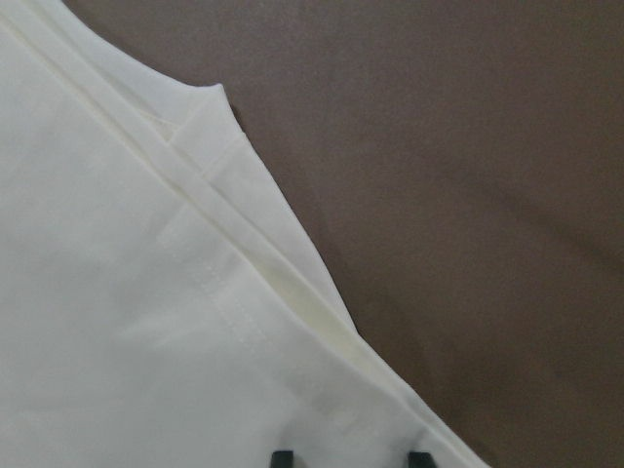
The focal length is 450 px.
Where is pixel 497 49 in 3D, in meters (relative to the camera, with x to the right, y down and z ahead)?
(0.066, -0.066, 0.162)

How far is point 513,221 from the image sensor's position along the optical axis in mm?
154

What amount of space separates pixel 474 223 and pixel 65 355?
0.169 m

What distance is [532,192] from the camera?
154 mm

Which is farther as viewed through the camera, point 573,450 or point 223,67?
point 223,67

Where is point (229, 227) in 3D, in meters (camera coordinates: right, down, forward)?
(-0.033, -0.002, 0.175)

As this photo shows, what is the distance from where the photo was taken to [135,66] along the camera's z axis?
193mm

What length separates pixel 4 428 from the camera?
7.40 inches

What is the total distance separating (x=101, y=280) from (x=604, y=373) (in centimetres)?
18.5

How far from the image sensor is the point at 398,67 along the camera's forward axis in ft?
0.556

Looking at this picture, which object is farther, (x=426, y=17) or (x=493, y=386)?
(x=426, y=17)

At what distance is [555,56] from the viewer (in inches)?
6.20

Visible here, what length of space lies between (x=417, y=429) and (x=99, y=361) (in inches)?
4.92

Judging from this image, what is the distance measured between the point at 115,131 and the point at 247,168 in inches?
2.39

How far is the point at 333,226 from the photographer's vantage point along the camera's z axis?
0.167m

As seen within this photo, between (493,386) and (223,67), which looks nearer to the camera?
(493,386)

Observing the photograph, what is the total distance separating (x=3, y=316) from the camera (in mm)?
193

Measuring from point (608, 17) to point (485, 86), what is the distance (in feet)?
0.154

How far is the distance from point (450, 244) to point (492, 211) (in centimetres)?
1.8

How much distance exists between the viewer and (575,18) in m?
0.157

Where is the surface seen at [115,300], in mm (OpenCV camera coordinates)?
(-80, 28, 182)
